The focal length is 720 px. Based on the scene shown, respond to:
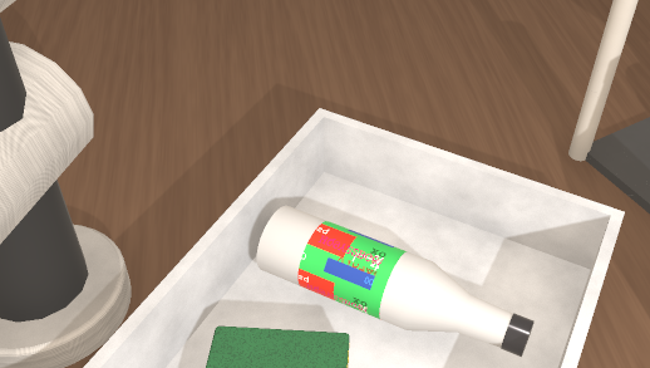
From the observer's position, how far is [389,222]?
696 millimetres

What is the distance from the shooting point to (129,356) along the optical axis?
0.532m

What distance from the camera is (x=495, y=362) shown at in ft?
1.909

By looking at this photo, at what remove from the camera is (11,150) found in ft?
1.554

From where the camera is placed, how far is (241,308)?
2.054 ft

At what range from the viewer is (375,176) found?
0.714 m

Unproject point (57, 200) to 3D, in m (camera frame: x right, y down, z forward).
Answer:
(-0.191, 0.012, 0.546)

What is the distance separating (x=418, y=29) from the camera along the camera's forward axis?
0.955 metres

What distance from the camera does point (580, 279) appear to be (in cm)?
64.2

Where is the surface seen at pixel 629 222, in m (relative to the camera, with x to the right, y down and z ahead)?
(0.303, 0.039, 0.696)

